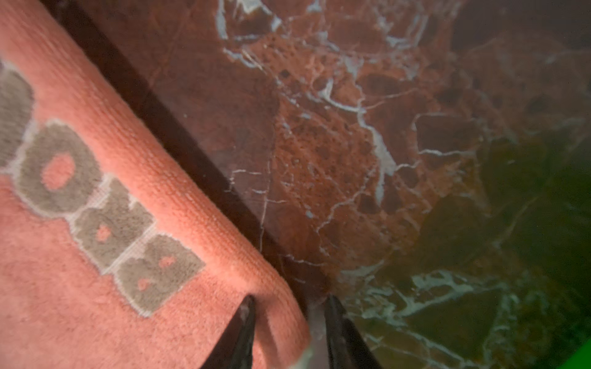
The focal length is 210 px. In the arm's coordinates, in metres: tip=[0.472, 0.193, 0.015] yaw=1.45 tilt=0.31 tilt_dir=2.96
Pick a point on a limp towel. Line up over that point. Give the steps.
Limp towel: at (130, 271)
Where the gripper would land: (285, 304)
Offset right in the picture ≈ -0.065 m
Offset up in the picture ≈ 0.018 m
Picture right, in the arm's axes = (cos(yaw), sin(yaw)) = (cos(1.45), sin(1.45)) = (0.121, 0.993)
Picture up, in the arm's axes = (-sin(yaw), cos(yaw)) = (-0.993, 0.121)
Move = offset right × picture right + offset up × picture up = -0.065 × (0.121, 0.993) + 0.018 × (-0.993, 0.121) = (-0.026, -0.062) m
New position = tip + move = (0.472, 0.193) + (-0.026, -0.062) = (0.446, 0.131) m
Length of the move = √((-0.026)² + (-0.062)²) = 0.067 m
Lined up already (within 0.02 m)? 0.067 ≥ 0.02, so no
